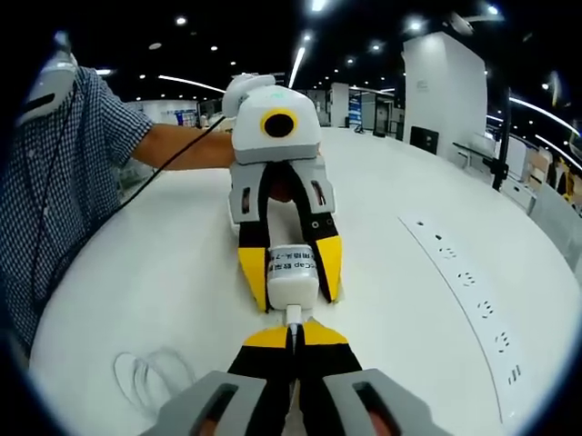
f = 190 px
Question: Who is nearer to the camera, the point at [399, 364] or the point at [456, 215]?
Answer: The point at [399, 364]

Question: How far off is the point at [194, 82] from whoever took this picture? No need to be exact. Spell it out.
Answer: Three hundred ninety-four centimetres

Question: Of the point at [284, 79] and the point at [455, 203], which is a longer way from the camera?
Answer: The point at [284, 79]

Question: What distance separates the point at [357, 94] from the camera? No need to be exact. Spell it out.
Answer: Five hundred one centimetres

